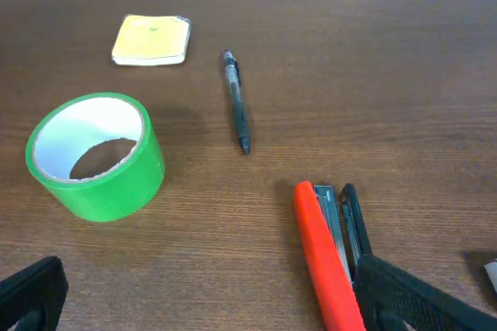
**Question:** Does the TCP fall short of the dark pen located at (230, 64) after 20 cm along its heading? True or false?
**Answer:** true

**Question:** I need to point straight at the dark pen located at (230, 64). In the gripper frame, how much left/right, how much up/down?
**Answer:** right by 1.7 cm; up by 3.0 cm

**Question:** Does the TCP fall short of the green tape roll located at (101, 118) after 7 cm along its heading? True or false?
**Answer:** true

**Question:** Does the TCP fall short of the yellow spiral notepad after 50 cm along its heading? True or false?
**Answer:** false

